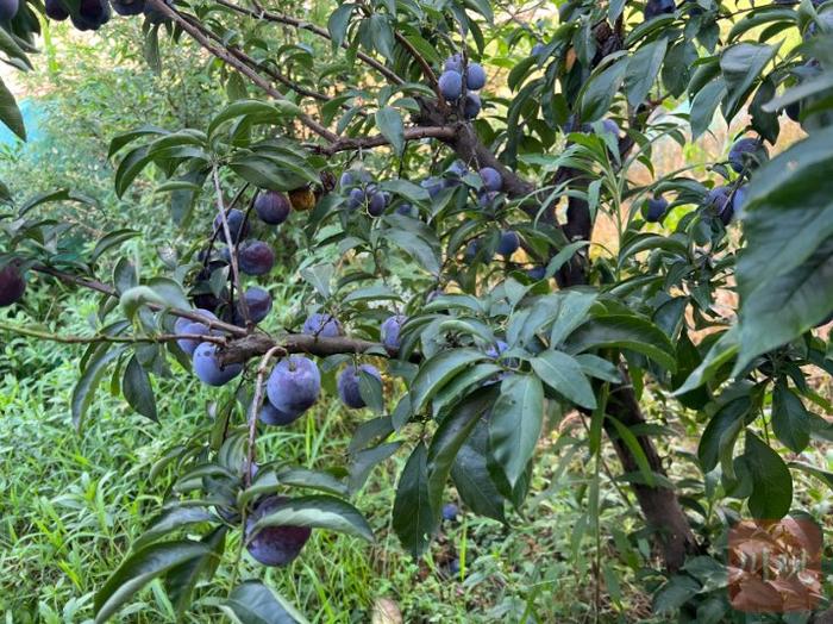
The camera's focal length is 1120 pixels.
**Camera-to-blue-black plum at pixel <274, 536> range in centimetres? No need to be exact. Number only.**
89

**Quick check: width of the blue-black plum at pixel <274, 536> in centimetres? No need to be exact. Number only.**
5

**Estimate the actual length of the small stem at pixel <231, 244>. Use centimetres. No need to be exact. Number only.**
15

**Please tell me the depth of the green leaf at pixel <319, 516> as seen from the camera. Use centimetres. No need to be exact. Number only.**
80

